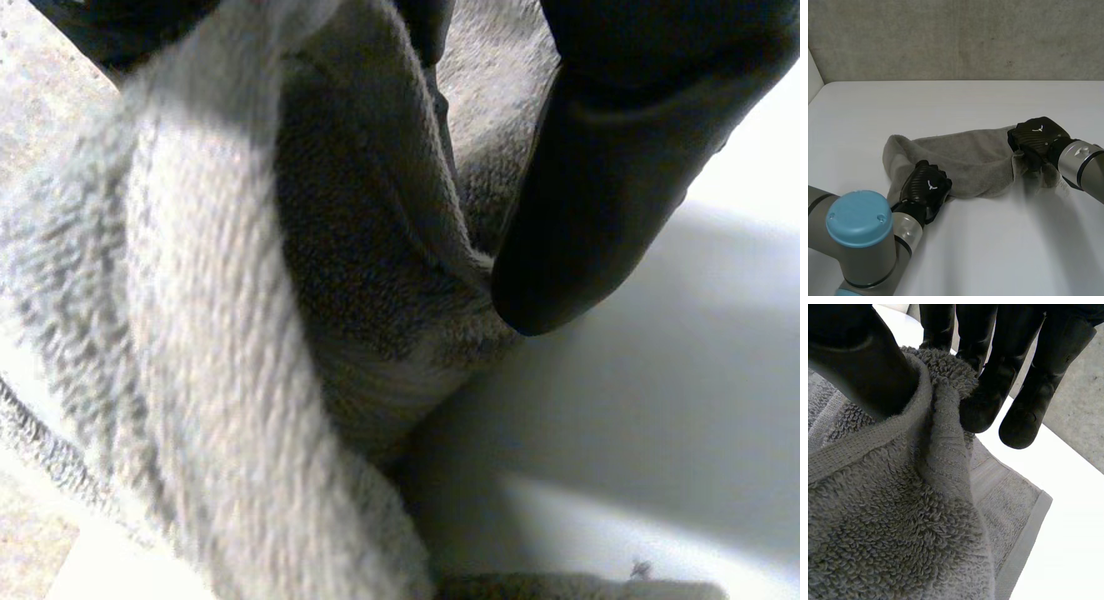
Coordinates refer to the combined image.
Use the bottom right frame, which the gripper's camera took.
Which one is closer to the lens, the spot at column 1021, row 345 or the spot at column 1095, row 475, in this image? The spot at column 1021, row 345.
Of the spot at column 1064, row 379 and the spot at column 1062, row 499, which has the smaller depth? The spot at column 1062, row 499.
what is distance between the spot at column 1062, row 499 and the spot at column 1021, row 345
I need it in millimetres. 367 mm.
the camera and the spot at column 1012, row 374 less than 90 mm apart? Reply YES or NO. NO.
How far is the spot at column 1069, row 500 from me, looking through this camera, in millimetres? 433 mm.
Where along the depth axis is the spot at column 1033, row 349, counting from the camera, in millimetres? 633 mm.
